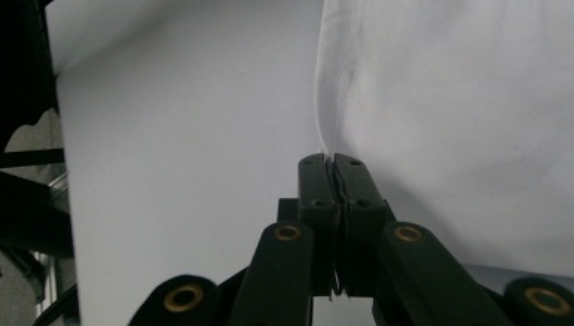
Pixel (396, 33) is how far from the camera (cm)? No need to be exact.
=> 14 cm
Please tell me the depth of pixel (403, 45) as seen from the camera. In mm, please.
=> 136 mm
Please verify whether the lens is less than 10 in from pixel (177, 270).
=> yes
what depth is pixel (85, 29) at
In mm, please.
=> 263 mm
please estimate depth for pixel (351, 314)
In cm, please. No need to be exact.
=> 11 cm
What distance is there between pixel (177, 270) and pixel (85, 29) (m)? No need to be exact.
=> 0.23 m
